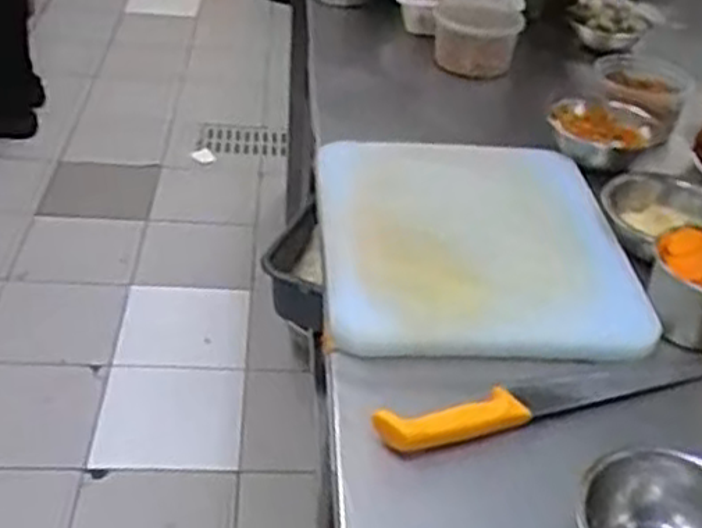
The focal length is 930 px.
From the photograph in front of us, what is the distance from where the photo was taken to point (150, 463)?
1.919 metres

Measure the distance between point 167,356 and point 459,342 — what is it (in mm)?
1362

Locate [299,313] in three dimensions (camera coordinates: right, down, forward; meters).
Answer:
(-0.108, 0.104, 1.974)

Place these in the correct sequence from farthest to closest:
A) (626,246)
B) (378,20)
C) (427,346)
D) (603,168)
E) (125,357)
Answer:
(125,357)
(378,20)
(603,168)
(626,246)
(427,346)

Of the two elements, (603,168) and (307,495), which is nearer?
(603,168)

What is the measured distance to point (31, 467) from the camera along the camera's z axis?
1.944m

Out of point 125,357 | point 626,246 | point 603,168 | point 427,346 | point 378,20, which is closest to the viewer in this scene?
point 427,346

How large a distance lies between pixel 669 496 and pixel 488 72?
96.9 centimetres

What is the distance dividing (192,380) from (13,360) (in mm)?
433

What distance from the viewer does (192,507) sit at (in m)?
1.887

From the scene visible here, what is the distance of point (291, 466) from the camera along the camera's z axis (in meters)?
1.950

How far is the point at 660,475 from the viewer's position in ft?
2.455

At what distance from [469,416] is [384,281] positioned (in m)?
0.208

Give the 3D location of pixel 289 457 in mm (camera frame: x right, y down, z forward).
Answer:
(-127, 402, 1961)

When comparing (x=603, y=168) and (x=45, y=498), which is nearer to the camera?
(x=603, y=168)

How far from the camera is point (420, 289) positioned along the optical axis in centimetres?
100.6

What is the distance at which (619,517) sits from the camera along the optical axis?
2.488ft

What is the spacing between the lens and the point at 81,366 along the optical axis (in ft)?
7.142

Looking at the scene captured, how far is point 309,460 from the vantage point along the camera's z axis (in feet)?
6.393

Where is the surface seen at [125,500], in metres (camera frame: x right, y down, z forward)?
(-0.449, 0.473, 1.898)

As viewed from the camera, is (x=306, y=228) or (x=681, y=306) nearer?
(x=681, y=306)

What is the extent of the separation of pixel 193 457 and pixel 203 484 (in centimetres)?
5.7

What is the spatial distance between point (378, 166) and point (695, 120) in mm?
534
